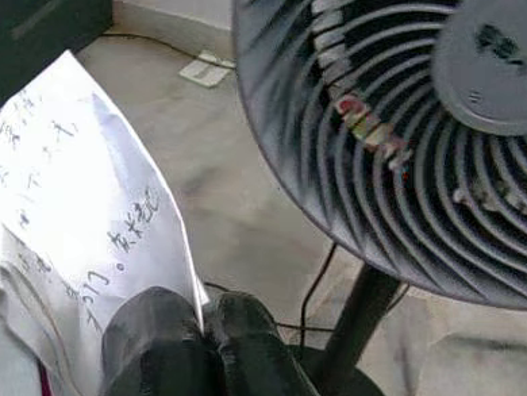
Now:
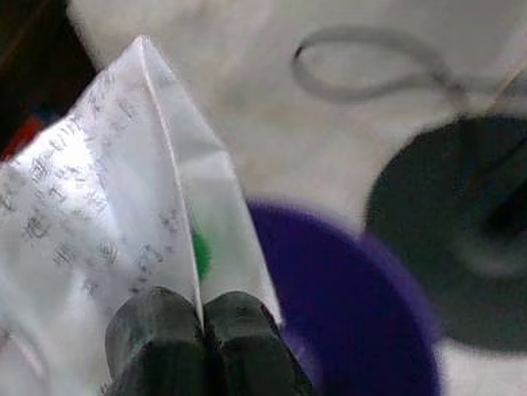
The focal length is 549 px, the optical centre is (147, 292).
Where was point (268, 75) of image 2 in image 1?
hidden
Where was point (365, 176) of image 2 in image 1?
hidden
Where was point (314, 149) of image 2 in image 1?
hidden
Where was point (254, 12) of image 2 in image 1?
hidden
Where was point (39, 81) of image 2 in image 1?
out of view
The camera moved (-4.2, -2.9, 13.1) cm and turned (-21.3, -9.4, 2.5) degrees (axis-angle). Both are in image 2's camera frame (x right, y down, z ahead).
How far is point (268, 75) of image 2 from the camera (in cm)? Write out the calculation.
Match in image 1: hidden, so can't triangulate
Estimated depth ≈ 78.5 cm
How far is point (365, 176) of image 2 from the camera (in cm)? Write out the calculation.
Match in image 1: hidden, so can't triangulate
Estimated depth ≈ 71.7 cm
